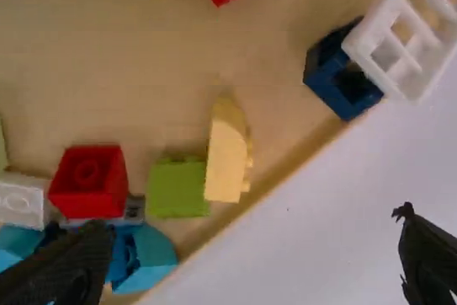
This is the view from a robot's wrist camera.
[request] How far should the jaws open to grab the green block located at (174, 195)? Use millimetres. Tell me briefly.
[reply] Somewhere near 31 mm.
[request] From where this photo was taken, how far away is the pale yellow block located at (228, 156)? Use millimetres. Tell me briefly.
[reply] Somewhere near 167 mm.
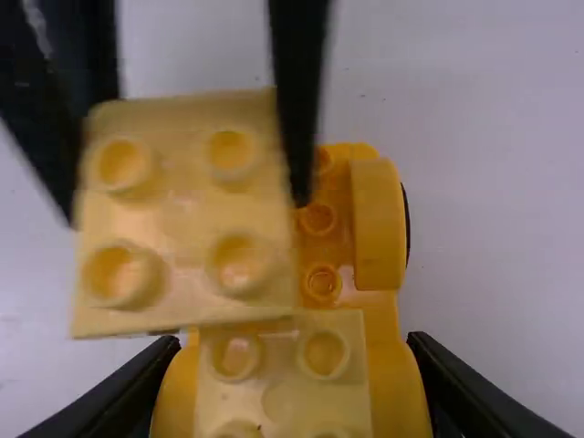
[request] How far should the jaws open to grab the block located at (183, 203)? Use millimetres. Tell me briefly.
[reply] Somewhere near 32 mm.
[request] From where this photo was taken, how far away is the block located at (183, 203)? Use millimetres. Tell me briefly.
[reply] Somewhere near 54 mm.
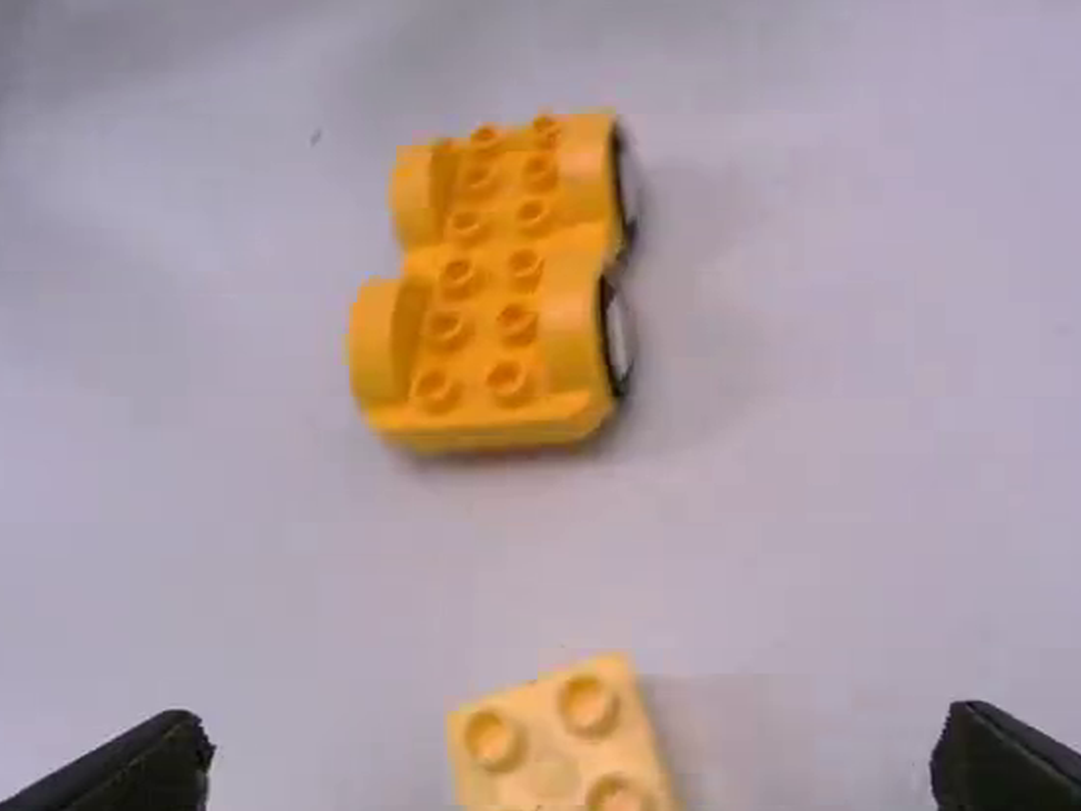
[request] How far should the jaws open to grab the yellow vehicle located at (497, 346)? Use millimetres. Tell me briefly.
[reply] Somewhere near 57 mm.
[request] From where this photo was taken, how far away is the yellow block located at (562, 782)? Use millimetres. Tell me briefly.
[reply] Somewhere near 123 mm.
